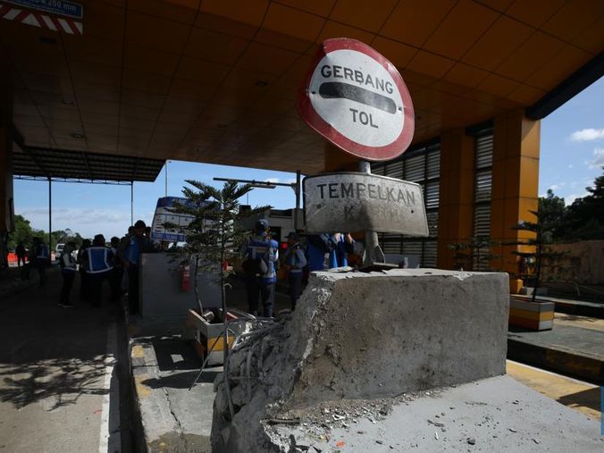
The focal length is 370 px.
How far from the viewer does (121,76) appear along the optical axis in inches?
344

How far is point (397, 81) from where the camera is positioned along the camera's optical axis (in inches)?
85.3

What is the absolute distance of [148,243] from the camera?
7607 mm

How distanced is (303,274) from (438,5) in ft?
19.5

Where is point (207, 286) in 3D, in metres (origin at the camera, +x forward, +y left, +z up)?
(7.29, 1.88, -1.19)

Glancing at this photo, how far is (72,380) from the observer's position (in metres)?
4.29

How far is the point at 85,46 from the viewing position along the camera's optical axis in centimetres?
742

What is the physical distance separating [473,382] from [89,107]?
1209 cm

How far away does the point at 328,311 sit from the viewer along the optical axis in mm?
1528

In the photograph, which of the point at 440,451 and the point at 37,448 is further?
the point at 37,448

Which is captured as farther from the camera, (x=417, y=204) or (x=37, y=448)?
(x=37, y=448)

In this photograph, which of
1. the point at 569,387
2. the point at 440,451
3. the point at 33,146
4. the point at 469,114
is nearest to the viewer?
the point at 440,451

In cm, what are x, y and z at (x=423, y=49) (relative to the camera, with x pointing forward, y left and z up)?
(856, -267, 394)

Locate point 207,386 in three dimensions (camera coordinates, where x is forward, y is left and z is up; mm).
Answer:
(3810, 981, -1656)

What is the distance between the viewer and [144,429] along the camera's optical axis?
2.85 m

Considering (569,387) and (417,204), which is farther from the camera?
(569,387)

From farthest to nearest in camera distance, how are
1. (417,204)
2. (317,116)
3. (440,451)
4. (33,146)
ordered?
1. (33,146)
2. (417,204)
3. (317,116)
4. (440,451)

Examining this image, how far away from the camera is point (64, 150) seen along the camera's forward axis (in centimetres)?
1653

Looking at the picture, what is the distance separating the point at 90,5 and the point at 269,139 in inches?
322

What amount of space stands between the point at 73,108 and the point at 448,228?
12.4 m

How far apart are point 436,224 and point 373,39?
795 centimetres

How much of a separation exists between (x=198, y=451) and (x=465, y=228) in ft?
38.5

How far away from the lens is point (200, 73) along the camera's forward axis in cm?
880
